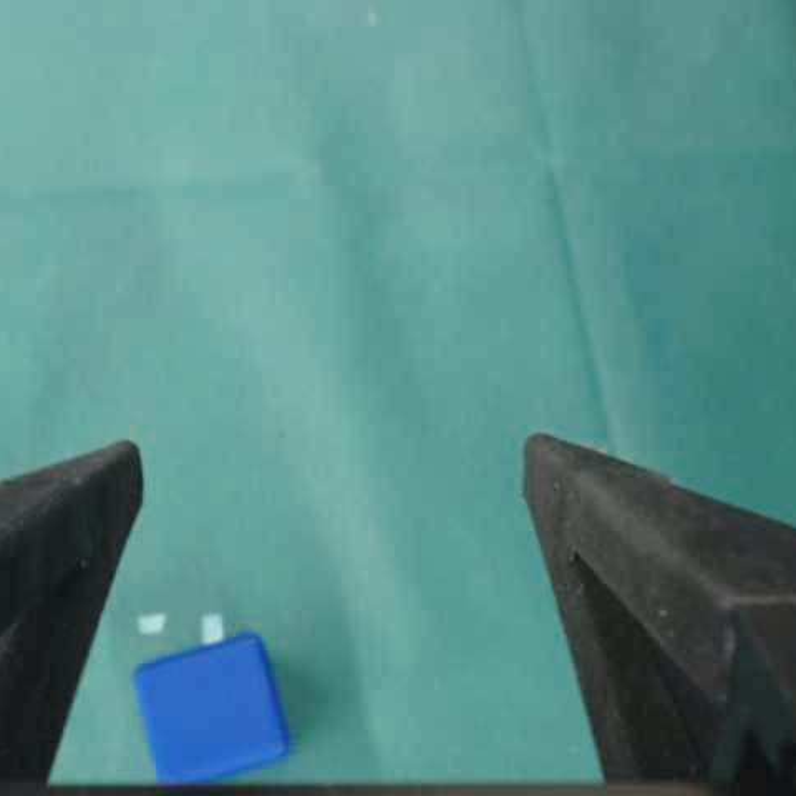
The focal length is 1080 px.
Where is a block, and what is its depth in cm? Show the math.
Location: (211, 708)
Edges: (147, 729), (275, 694)
Span in the image = √((275 - 147)² + (729 - 694)²) = 133 px
Physical span ≈ 3.8 cm
Depth = focal length × physical span / span in the image = 1080 × 3.8 / 133 = 30.9 cm
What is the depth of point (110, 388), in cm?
38.8
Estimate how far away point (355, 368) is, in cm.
39.7
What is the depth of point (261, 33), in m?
0.430
